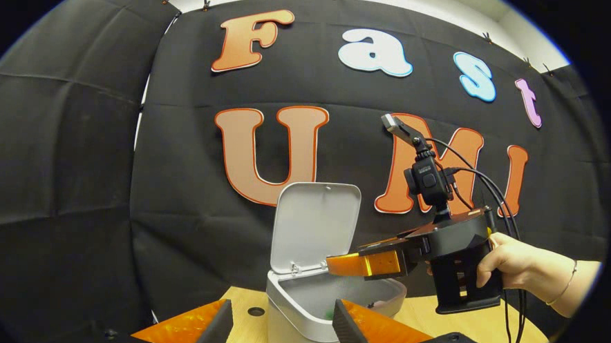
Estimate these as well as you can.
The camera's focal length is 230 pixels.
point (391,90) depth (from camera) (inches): 23.3
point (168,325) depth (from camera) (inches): 2.9
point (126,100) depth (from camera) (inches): 19.5
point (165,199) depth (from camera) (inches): 23.2
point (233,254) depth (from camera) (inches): 26.0
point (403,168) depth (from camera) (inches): 23.0
